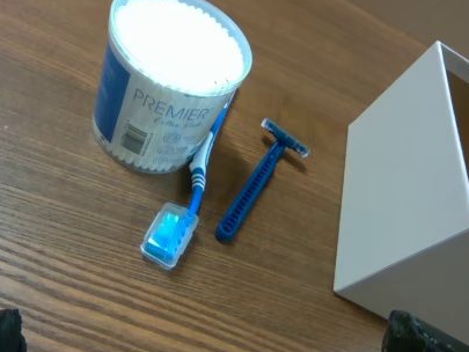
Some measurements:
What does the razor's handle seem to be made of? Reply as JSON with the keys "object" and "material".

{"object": "razor handle", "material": "plastic"}

In order to align with the point located at (437, 207), should the arm translate left or right?

Right.

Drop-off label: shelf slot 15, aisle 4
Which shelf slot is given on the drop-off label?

Shelf slot 15

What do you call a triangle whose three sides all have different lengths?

A scalene triangle

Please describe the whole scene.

A round tub of cotton swabs, a blue and white toothbrush with a clear cap over its head, and a blue razor are on a brown surface with visible grain. A white box-like object stands on the right. Dark parts, likely the gripper's fingers, show at the bottom corners.

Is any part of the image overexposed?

Yes, the top of the round tub of cotton swabs is washed out to bright white.

